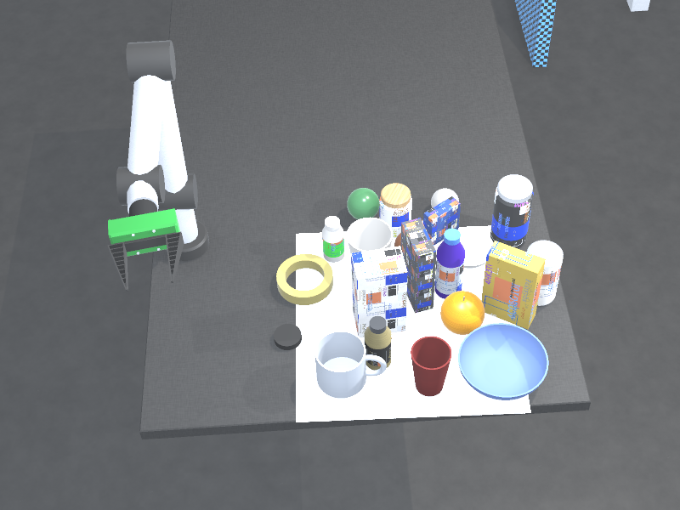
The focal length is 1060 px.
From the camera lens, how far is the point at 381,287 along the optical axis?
187.6cm

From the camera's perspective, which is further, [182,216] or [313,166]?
[313,166]

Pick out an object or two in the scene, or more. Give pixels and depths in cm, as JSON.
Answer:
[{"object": "box", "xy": [442, 218], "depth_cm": 207.7}, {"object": "jar", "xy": [395, 206], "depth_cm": 206.3}]

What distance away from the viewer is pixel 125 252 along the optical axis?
171.8cm

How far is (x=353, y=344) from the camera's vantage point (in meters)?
1.907

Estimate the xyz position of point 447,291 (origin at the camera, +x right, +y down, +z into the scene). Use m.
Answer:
(0.204, 0.069, 2.013)

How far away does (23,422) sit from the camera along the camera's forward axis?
2.862 meters

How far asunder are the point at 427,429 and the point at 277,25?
43.97 inches

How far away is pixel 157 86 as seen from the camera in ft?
5.921

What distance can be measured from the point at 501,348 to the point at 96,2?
2716mm

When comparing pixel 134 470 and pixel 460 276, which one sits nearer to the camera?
pixel 460 276

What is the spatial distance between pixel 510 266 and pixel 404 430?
1.041 meters

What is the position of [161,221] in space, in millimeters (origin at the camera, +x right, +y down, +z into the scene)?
(-292, -55, 1735)

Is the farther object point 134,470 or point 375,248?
point 134,470

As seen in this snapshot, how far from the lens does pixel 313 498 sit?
2.689 metres

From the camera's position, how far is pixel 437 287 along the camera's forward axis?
2025 millimetres

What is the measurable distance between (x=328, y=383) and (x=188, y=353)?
283 millimetres

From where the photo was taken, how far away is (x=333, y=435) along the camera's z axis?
110.45 inches
